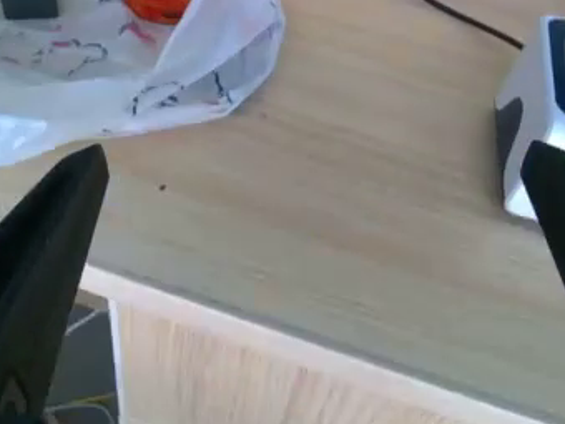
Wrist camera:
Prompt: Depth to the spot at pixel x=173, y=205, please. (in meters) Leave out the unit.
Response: 0.233

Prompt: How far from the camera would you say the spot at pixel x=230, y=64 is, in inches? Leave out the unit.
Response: 11.3

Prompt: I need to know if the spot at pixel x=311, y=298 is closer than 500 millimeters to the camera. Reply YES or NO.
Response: YES

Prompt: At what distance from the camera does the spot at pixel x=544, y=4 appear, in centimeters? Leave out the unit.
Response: 42.4

